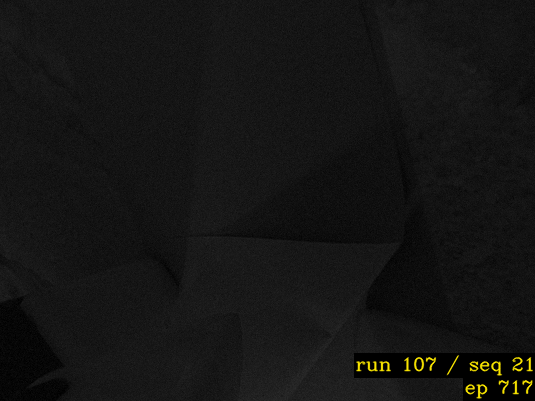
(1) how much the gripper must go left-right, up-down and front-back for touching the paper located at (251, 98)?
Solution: 10 millimetres left, 46 millimetres up and 19 millimetres forward
